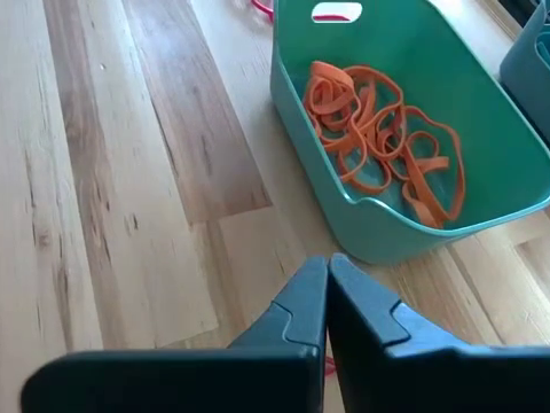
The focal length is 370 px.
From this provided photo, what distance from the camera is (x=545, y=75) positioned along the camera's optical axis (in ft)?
0.830

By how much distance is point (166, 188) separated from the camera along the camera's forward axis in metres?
0.185

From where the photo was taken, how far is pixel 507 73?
0.286m

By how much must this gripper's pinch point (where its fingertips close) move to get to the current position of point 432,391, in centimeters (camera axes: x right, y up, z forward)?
(0.2, -0.3, -6.7)

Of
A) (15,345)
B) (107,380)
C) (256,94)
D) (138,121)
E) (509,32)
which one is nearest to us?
(107,380)

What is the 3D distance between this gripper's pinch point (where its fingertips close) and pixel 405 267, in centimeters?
10.0

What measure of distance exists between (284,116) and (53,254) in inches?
5.11

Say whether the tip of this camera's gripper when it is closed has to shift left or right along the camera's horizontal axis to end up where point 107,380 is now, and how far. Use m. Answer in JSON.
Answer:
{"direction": "left", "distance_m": 0.032}

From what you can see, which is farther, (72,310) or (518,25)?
(518,25)

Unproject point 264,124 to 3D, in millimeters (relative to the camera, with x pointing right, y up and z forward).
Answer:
(-6, 48, 219)

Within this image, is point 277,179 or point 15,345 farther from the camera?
point 277,179

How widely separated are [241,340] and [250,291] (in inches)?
4.31

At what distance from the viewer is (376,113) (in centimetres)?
22.2

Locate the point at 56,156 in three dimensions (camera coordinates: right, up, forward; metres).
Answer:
(-0.103, 0.024, 0.181)

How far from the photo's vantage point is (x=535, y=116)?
27.0 cm

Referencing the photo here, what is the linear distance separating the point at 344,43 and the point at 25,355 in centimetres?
22.8

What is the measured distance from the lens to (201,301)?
162mm

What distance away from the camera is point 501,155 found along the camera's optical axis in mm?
187

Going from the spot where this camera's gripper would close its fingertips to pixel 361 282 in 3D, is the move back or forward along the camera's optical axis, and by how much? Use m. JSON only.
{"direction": "back", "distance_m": 0.025}

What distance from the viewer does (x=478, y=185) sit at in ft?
0.649

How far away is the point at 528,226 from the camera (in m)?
0.226

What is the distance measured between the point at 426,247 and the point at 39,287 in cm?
15.6

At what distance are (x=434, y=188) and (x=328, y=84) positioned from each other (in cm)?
8.7

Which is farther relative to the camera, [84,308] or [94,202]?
[94,202]

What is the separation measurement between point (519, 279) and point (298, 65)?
0.183 m

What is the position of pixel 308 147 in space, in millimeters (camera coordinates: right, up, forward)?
(17, 29, 182)

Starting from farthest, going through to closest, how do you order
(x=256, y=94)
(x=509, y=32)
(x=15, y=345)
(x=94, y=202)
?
(x=509, y=32) > (x=256, y=94) > (x=94, y=202) > (x=15, y=345)
